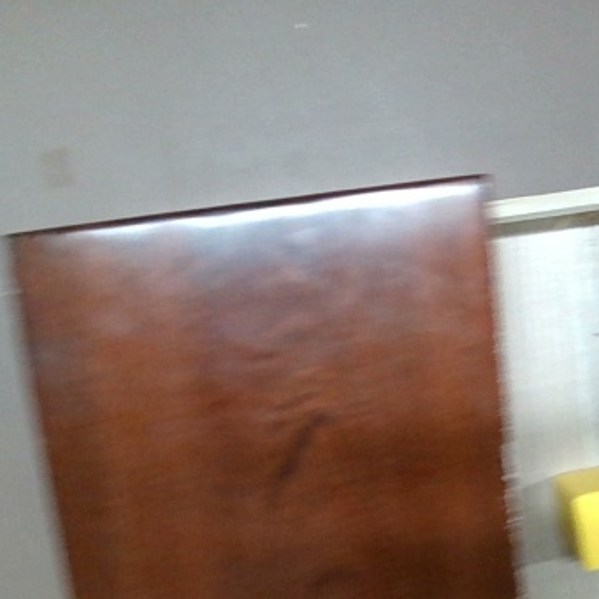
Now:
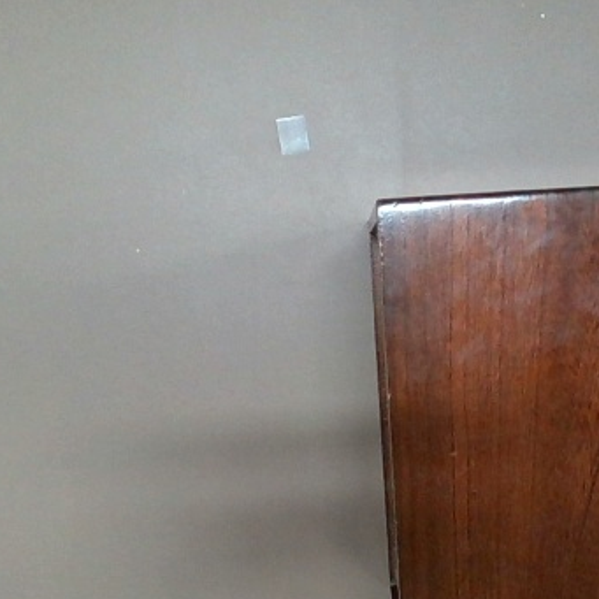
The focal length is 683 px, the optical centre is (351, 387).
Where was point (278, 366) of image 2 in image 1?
hidden
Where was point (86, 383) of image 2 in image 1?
out of view
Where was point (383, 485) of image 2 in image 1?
hidden
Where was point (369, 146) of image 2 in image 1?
[136, 176]
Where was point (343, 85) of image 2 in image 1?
[103, 115]
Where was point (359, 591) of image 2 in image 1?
out of view
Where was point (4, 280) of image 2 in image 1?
out of view
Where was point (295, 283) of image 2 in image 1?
hidden
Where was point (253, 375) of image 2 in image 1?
hidden
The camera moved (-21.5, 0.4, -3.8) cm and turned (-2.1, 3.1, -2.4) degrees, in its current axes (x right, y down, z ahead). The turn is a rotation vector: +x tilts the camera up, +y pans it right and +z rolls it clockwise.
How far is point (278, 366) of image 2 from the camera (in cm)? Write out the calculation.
Match in image 1: hidden, so can't triangulate
Depth ≈ 61.1 cm
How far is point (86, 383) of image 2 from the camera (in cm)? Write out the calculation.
Match in image 1: out of view, so can't triangulate
Depth ≈ 61.2 cm
